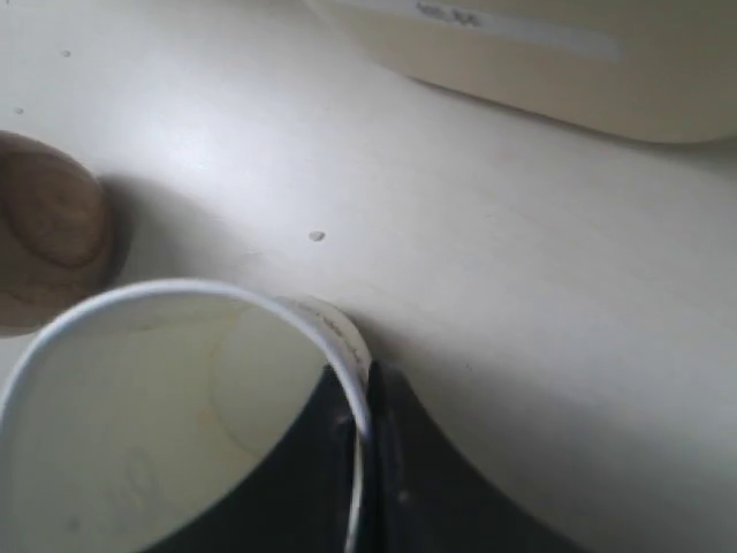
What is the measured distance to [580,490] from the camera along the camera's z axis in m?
0.156

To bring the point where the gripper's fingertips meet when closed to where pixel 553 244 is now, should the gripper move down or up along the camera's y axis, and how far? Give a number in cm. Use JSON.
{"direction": "up", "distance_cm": 3.4}

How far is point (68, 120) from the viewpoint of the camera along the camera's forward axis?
0.828 feet

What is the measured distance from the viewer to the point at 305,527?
0.064m

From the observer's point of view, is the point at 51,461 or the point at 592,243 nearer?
the point at 51,461

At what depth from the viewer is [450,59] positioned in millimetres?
142

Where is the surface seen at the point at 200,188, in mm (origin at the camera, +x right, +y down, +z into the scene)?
(-64, -25, 219)

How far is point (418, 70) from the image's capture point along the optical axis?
6.59 inches

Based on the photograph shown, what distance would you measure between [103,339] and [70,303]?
9.0 centimetres

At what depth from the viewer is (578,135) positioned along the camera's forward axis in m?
0.167

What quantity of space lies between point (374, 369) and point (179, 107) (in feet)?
0.524

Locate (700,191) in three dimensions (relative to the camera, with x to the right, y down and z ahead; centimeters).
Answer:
(9.0, -1.6, 15.3)

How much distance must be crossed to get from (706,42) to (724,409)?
0.101m

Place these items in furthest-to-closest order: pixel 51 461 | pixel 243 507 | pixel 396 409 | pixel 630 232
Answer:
1. pixel 630 232
2. pixel 51 461
3. pixel 396 409
4. pixel 243 507

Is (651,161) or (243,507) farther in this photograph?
(651,161)

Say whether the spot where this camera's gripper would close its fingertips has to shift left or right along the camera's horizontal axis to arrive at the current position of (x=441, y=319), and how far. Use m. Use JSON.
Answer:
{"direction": "right", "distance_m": 0.024}

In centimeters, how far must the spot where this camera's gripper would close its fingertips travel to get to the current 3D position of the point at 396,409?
2.7

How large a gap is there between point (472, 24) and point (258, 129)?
0.118 meters

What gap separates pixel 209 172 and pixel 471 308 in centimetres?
11.4

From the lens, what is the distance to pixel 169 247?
0.221 metres

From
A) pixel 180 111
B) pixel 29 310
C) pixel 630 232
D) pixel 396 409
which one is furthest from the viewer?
pixel 180 111

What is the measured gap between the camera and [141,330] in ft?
0.448

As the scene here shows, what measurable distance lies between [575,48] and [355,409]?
0.075 meters

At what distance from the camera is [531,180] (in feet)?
0.561

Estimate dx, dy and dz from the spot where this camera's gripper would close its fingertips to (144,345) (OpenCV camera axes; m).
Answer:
(-0.054, -0.009, 0.019)

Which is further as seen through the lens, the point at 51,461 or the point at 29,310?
the point at 29,310

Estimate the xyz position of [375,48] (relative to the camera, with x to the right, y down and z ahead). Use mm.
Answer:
(3, -58, 162)
